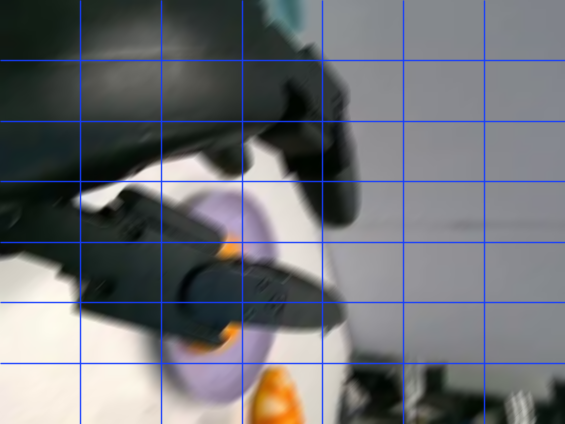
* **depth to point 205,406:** 32.7 centimeters.
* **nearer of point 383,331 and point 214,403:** Point 214,403.
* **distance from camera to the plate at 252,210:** 39.3 centimeters.
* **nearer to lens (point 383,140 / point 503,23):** Point 503,23.
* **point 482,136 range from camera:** 46.7 centimeters.
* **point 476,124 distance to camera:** 46.1 centimeters.
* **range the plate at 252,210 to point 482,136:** 30.7 centimeters.
